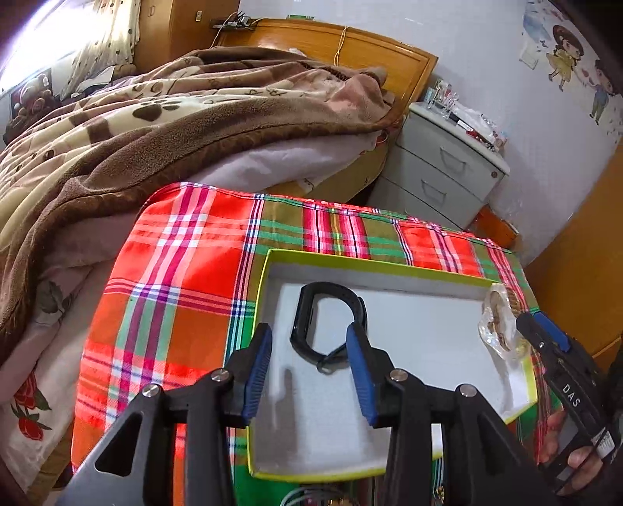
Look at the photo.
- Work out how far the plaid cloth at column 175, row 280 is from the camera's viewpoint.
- Approx. 16.2 cm
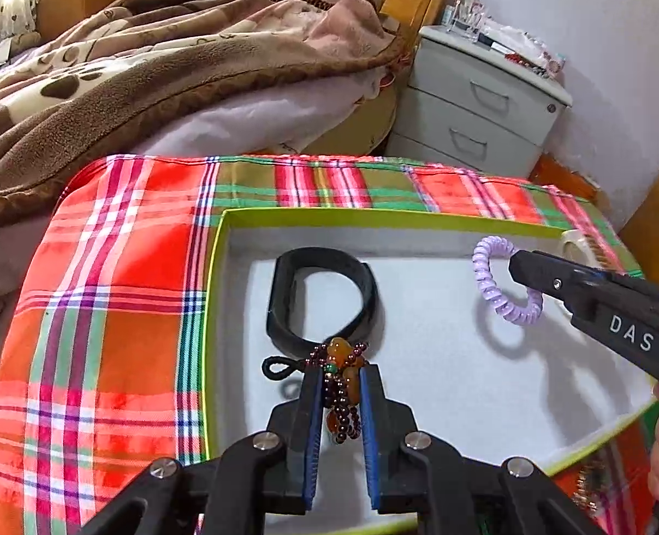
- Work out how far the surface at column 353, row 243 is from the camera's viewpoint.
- Approx. 19.2 cm
